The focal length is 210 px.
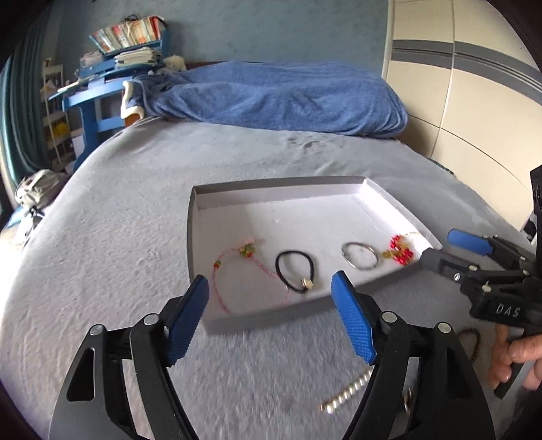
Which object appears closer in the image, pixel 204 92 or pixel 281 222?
pixel 281 222

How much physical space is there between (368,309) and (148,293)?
0.186 metres

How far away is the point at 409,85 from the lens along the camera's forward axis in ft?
3.884

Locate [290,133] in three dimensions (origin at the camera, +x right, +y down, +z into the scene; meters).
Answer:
(0.074, -0.342, 0.742)

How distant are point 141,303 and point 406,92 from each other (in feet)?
6.785

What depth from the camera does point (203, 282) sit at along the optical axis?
0.107m

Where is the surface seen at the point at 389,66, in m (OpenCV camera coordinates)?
(1.138, -1.515, 1.330)

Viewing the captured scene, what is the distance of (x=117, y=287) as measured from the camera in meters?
0.163

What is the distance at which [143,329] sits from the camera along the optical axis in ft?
0.197

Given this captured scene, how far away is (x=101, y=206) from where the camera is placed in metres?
0.256

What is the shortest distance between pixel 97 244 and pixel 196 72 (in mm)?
1154

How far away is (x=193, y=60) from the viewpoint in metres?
1.146

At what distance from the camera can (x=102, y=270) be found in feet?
0.568

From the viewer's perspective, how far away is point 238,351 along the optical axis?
13.9 centimetres

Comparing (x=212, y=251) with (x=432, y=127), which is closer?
(x=212, y=251)

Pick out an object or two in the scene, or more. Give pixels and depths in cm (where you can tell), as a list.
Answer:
- white tray (203, 217): 26.6 cm
- pink cord bracelet (230, 271)
- grey bedspread (118, 237): 21.6 cm

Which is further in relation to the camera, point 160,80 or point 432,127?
point 432,127

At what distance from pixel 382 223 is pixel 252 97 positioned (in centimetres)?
77.5
